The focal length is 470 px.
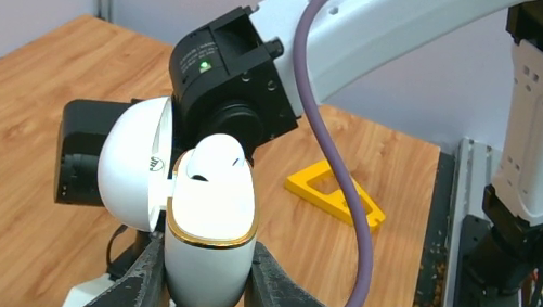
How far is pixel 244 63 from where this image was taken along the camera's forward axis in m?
0.268

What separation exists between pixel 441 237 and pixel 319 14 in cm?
47.5

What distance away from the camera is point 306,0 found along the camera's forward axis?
0.290m

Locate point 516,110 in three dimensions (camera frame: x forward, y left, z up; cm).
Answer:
(42.6, -20.4, 3.5)

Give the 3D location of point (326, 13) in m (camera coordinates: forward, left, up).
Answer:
(0.278, -0.030, 0.078)

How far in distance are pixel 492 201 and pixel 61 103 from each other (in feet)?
1.912

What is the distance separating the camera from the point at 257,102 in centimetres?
27.7

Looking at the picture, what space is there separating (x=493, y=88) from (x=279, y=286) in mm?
787

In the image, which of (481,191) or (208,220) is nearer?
(208,220)

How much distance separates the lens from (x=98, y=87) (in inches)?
28.64

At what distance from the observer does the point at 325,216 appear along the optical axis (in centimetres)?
62.1

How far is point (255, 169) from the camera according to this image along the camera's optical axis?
659 millimetres

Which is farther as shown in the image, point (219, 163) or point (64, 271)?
point (64, 271)

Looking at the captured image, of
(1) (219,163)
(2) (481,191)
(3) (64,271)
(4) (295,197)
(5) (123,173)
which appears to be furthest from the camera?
(2) (481,191)

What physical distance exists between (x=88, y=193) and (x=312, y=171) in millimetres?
413

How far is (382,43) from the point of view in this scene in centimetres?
28.8

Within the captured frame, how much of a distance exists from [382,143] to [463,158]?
0.136 meters

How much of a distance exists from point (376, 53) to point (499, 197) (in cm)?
30.5

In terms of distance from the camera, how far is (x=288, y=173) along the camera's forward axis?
0.673 m

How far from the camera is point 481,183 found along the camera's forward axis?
758 mm

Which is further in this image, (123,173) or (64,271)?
(64,271)

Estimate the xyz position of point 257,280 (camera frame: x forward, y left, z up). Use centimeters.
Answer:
(10.8, 0.3, -3.0)

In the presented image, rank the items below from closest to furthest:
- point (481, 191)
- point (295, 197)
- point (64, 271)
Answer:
point (64, 271) < point (295, 197) < point (481, 191)
